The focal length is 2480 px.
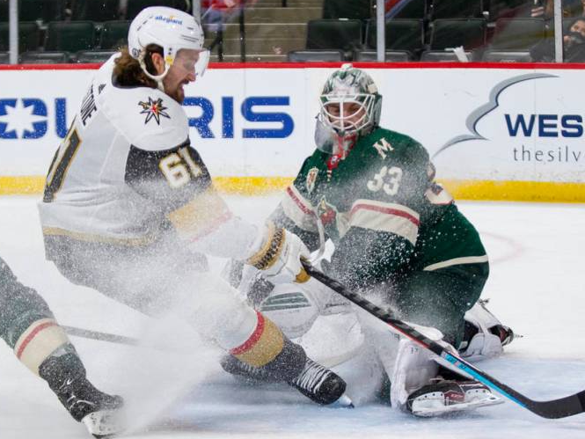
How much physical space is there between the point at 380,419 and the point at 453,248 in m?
0.80

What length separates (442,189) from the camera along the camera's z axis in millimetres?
7063

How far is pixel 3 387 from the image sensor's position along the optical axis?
705 centimetres

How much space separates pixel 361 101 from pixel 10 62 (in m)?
10.1

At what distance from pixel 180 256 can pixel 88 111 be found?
462 millimetres

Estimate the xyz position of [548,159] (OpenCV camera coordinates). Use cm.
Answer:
(159, -37, 1538)

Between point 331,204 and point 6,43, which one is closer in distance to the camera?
point 331,204

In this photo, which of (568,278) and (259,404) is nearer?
(259,404)

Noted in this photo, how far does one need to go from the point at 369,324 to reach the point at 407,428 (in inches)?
31.9

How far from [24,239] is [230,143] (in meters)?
4.87

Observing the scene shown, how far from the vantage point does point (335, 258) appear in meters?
6.85

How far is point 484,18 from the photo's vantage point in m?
16.0

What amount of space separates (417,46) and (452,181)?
3.07 feet

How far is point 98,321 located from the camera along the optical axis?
337 inches

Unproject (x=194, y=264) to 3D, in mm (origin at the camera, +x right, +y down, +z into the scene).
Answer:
(-254, 117, 6464)

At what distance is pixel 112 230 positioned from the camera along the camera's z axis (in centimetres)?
636

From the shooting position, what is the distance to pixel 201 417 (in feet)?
21.0

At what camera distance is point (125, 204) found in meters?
6.34

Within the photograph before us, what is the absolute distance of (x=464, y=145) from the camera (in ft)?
51.6

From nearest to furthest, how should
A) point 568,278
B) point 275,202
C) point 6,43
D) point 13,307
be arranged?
point 13,307
point 275,202
point 568,278
point 6,43

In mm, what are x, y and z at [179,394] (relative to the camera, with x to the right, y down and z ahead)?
(-306, 472, 6693)

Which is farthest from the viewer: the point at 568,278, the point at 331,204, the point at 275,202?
the point at 568,278

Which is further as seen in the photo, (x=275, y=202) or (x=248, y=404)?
(x=275, y=202)
